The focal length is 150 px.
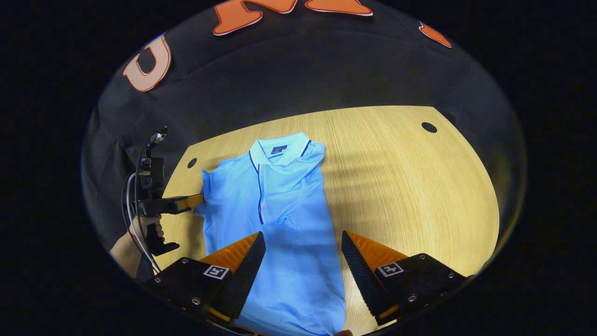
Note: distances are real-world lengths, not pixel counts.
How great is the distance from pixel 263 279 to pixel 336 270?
0.124m

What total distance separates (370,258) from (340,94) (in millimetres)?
466

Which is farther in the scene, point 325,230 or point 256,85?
point 256,85

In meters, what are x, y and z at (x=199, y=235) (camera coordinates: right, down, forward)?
(-0.248, 0.180, 0.278)

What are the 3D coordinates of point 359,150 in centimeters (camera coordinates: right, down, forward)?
(13.9, -5.5, 32.4)

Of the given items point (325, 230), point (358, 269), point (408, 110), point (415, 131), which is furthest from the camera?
point (408, 110)

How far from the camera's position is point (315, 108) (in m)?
0.453

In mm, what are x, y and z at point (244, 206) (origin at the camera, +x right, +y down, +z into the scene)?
(-119, 85, 299)

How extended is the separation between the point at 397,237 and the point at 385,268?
17.5cm

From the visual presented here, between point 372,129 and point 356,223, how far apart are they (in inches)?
11.26

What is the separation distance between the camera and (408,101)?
36.1cm

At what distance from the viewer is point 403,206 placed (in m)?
0.216

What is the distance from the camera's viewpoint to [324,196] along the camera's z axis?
272mm

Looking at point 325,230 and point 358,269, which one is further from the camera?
point 325,230

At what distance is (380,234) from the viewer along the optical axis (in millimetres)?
201

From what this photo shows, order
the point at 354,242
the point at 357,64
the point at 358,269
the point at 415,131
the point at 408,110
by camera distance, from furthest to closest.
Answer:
the point at 408,110 → the point at 415,131 → the point at 357,64 → the point at 354,242 → the point at 358,269

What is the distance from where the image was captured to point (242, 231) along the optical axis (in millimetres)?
259

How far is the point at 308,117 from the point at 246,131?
22.9 cm

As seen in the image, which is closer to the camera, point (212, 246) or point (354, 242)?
point (354, 242)

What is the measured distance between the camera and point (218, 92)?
1.122ft

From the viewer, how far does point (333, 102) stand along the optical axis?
1.400 feet

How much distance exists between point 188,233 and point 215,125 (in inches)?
17.23

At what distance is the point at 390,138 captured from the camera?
322mm
